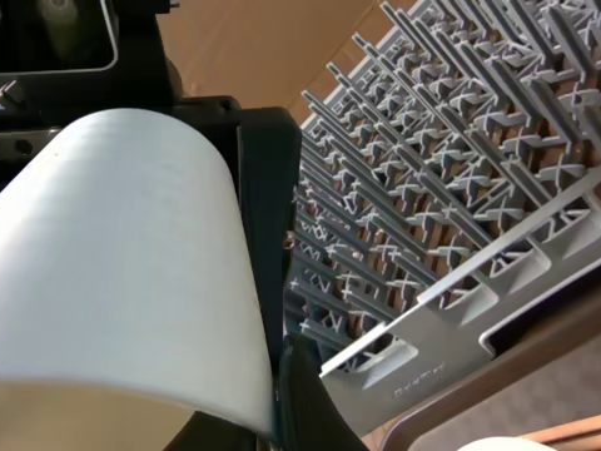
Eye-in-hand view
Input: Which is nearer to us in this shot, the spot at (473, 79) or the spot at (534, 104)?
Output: spot at (534, 104)
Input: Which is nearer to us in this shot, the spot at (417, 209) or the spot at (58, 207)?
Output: spot at (58, 207)
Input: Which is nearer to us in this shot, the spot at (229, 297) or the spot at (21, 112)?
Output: spot at (229, 297)
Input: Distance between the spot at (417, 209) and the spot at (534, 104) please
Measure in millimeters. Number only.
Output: 143
